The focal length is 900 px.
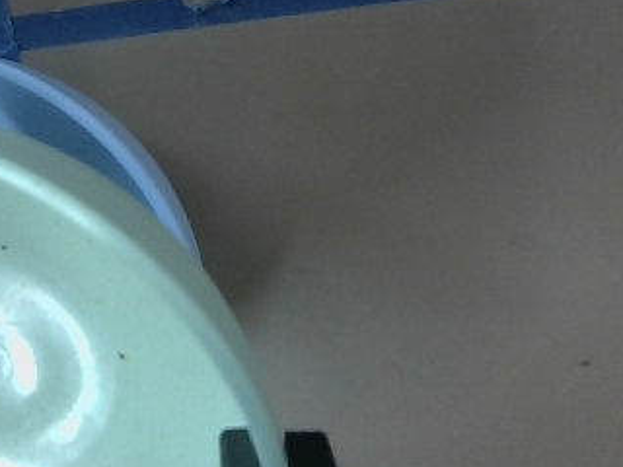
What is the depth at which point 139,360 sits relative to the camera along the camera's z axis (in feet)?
0.622

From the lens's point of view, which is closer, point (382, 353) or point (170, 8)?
point (170, 8)

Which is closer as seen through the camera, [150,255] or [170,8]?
[150,255]

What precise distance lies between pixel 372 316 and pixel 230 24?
91 millimetres

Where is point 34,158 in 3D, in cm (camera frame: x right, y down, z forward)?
(-4.5, -1.2, 14.2)

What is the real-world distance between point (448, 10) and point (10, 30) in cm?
12.0

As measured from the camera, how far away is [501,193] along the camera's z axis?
0.245 metres

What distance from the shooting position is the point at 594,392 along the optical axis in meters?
0.260

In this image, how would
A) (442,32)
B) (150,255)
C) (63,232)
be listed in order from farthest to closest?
(442,32)
(63,232)
(150,255)

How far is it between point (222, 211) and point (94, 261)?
0.248ft

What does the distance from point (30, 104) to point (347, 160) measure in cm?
8.6

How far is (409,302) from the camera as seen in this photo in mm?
257

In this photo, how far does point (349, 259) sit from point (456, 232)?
30mm

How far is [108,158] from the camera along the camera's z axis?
0.739 ft

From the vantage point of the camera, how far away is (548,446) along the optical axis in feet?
0.876

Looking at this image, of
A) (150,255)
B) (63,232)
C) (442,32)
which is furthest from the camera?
(442,32)

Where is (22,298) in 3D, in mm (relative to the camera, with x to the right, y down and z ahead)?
(-64, 15, 197)

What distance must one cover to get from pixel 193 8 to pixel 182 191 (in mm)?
52

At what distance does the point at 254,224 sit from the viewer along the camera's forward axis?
0.254 m

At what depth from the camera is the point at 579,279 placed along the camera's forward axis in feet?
0.822

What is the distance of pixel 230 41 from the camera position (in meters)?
0.238

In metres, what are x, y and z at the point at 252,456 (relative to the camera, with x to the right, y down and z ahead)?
(-0.010, 0.036, 0.149)

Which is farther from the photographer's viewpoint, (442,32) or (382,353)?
(382,353)
